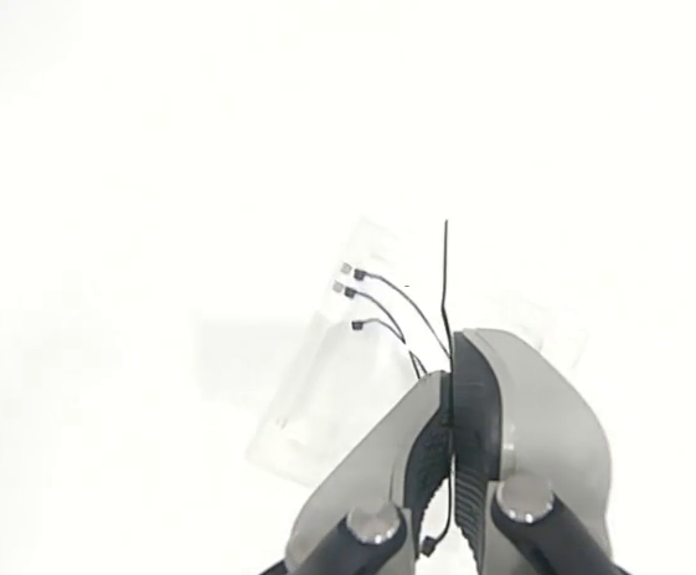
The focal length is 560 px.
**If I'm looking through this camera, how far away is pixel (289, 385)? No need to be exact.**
0.23 metres

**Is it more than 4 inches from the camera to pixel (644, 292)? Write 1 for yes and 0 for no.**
1

